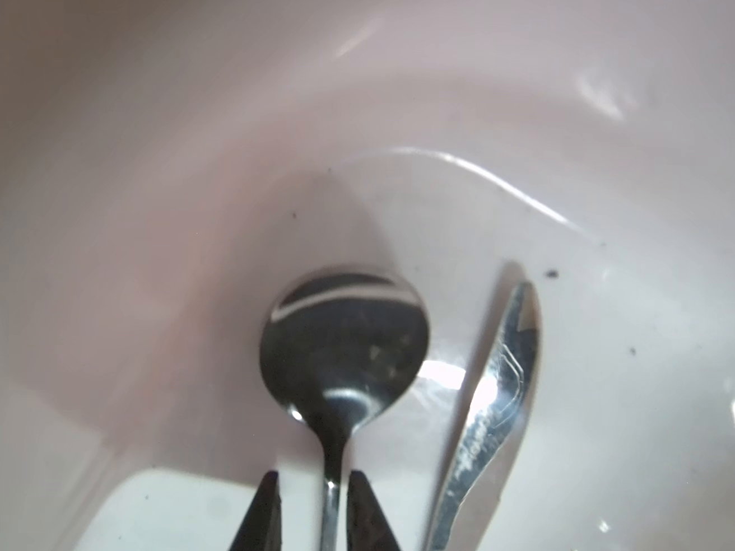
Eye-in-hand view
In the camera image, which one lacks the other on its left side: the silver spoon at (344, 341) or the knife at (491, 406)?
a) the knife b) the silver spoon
b) the silver spoon
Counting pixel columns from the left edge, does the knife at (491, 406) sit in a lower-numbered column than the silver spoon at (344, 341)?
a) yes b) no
b) no
